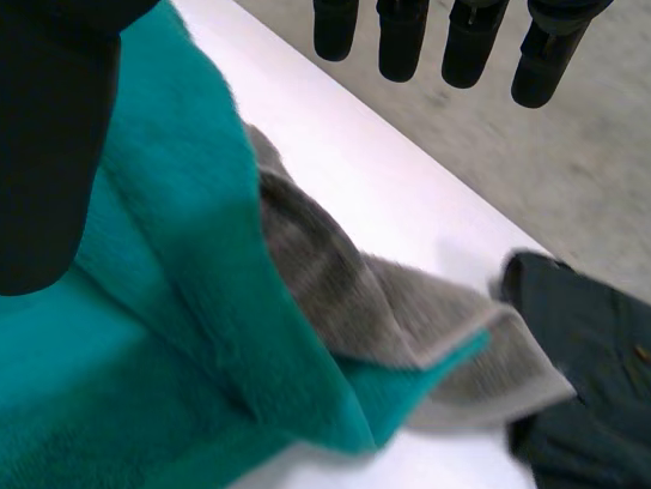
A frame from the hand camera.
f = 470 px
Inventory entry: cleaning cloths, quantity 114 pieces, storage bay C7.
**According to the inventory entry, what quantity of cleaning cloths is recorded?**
The recorded quantity of cleaning cloths is 114 pieces.

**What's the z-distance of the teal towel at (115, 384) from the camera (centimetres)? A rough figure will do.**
20 cm

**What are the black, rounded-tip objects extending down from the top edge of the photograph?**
Gripper fingers

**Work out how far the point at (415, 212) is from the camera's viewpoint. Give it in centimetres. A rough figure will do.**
50 cm

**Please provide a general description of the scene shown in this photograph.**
Several pieces of fabric lie on a white surface, including a large teal cloth, a grey cloth and a dark item at the right. Black gripper fingers are visible along the upper and left edges. A mottled grey area can be seen beyond the edge of the white surface.

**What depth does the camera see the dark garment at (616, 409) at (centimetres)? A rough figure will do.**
32 cm

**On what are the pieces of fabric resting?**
On a white surface

